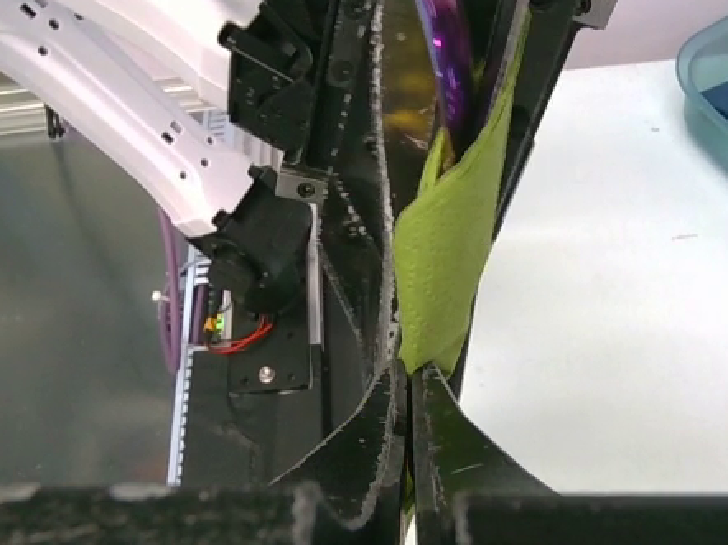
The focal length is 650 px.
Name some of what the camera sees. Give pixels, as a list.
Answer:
- thin purple-tinted utensil [434,2]

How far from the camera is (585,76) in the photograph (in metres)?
0.72

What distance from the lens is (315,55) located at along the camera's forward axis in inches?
11.44

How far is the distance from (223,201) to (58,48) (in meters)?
0.14

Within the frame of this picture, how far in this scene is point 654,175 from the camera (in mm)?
639

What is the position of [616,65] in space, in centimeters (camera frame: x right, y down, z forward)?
(31.0, -25.4, 77.5)

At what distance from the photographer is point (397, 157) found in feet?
0.53

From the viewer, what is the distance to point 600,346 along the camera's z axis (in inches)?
21.57

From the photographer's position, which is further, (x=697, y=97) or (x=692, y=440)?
(x=697, y=97)

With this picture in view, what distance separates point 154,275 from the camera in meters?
0.65

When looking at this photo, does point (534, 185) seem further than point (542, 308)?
Yes

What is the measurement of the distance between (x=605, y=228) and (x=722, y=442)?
22.4 centimetres

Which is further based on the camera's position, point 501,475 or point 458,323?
point 458,323

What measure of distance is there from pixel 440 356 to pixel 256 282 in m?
0.40

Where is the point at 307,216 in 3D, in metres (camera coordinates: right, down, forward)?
(-0.045, -0.044, 0.524)

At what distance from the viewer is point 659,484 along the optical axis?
0.48m

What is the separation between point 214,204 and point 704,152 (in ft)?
1.63

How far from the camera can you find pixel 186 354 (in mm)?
592
